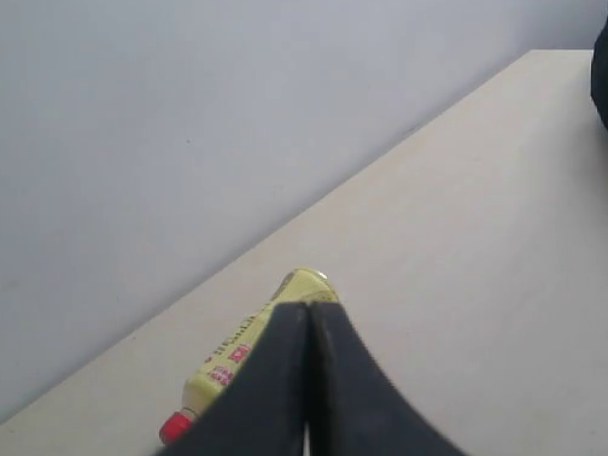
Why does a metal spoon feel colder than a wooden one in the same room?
Metal conducts heat away from your hand faster than wood does.
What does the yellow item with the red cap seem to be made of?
Probably plastic
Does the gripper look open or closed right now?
It looks closed
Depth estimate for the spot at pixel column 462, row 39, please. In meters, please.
About 0.938 meters
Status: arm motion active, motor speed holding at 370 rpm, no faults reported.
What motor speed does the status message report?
370 rpm
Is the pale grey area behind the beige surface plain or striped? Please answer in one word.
Plain
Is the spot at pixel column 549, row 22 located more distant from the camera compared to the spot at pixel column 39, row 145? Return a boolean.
True
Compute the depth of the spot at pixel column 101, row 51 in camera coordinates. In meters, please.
About 0.615 meters
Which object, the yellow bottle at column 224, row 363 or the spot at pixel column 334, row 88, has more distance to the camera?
The spot at pixel column 334, row 88
